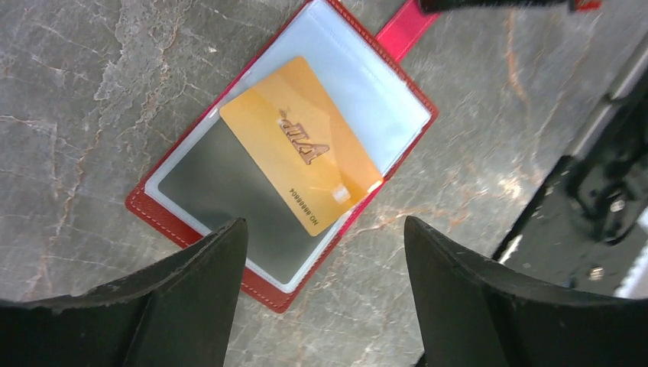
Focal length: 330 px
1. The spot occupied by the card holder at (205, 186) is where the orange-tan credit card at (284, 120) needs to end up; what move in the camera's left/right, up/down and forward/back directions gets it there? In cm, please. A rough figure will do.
4 to the left, then 4 down, then 1 back
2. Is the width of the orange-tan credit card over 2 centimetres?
yes
